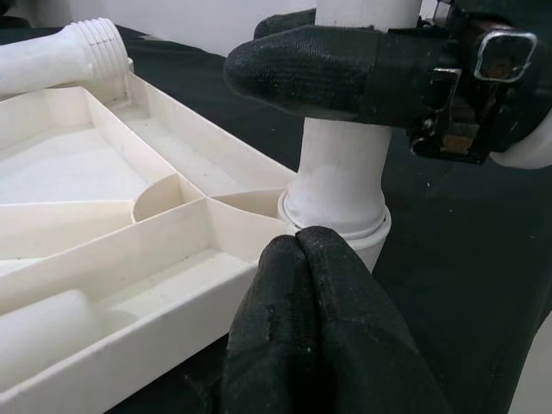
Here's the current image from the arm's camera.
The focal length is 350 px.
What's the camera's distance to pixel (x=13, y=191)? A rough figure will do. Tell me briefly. 20 centimeters or so.
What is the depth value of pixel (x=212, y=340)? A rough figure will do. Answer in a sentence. It's roughly 13 centimeters from the lens.
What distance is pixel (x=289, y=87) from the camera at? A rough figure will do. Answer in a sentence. That's 9 centimeters.
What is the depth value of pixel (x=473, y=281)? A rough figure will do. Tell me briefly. 18 centimeters from the camera.
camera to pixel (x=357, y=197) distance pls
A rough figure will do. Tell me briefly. Estimated at 13 centimeters.
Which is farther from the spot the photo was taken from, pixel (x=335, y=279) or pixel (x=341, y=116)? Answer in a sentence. That would be pixel (x=341, y=116).
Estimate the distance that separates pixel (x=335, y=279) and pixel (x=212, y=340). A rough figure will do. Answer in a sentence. I'd say 8 centimeters.
